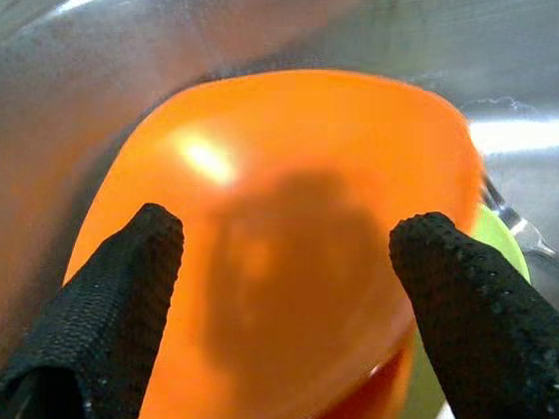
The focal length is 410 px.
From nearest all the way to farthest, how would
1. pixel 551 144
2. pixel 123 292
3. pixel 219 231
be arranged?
pixel 123 292 → pixel 219 231 → pixel 551 144

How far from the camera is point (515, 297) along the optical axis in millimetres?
67

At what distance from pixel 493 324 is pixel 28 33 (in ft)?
0.86

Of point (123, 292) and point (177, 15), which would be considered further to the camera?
point (177, 15)

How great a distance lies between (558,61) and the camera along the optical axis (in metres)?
0.24

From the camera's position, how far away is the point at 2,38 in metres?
0.21

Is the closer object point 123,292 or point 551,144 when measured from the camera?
point 123,292

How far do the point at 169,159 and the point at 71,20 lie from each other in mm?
99

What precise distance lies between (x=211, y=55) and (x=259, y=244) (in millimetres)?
134

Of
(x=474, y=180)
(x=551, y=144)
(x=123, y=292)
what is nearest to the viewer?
(x=123, y=292)

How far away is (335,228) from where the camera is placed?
18.7 cm

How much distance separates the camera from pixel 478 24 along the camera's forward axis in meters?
0.23

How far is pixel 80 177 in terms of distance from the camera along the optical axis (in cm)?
24.9

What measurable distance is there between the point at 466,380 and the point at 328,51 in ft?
0.75

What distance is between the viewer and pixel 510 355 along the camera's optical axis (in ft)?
0.21

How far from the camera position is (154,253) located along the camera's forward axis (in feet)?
0.27

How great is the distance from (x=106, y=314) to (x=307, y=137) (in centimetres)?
17.1

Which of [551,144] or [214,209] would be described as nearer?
[214,209]

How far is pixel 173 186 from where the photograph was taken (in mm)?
239

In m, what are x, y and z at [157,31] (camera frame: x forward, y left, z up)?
(0.242, 0.077, 0.112)

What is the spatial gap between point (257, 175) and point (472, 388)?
0.17 m

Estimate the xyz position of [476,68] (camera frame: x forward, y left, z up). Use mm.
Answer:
(257, -127, 91)

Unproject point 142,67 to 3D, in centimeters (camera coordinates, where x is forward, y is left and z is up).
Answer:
(25.2, 9.0, 9.3)
